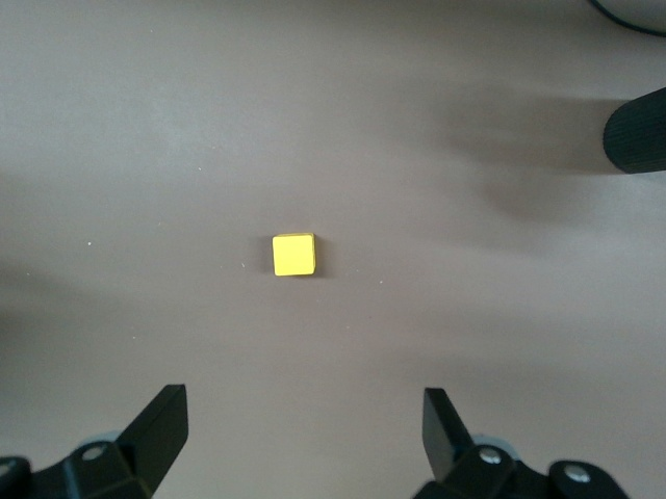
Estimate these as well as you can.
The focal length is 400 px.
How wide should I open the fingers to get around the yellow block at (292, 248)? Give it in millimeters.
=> Roughly 51 mm.
